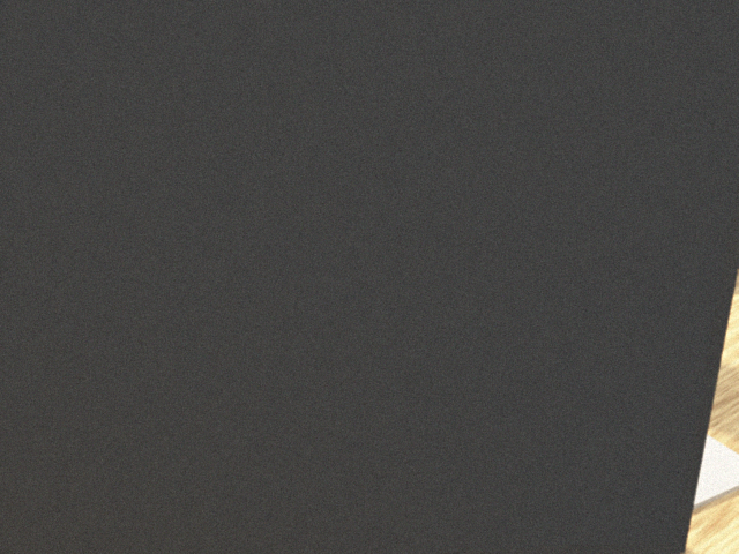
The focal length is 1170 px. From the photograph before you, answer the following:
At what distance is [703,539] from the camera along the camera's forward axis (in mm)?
889

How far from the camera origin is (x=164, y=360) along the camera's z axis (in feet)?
1.939

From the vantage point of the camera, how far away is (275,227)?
0.566 meters

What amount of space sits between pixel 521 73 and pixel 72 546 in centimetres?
34.7

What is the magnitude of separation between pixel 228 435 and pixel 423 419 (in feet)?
0.342

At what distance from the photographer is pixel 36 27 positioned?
0.510m

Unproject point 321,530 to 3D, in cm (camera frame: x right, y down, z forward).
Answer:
(-2.7, 14.1, 65.0)

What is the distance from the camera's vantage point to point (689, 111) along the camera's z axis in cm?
56.5

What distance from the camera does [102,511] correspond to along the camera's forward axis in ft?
2.058

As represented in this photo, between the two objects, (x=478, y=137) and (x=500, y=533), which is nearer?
(x=478, y=137)

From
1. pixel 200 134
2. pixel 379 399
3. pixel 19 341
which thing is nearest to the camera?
pixel 200 134

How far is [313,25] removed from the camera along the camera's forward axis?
1.721 feet

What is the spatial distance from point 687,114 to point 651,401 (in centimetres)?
16.3

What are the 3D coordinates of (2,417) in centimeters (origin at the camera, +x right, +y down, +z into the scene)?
(-18.7, 7.1, 59.4)

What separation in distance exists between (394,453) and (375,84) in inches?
8.14

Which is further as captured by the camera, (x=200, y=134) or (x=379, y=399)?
(x=379, y=399)

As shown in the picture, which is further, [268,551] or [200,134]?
[268,551]

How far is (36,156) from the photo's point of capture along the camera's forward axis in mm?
536

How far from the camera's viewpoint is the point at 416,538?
2.168ft

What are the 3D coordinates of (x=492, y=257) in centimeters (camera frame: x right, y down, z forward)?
(6.2, -1.0, 58.7)

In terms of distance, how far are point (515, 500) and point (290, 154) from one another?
0.800 feet

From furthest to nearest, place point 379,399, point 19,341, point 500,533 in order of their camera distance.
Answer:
point 500,533 → point 379,399 → point 19,341

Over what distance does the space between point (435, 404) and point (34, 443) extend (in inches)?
8.29
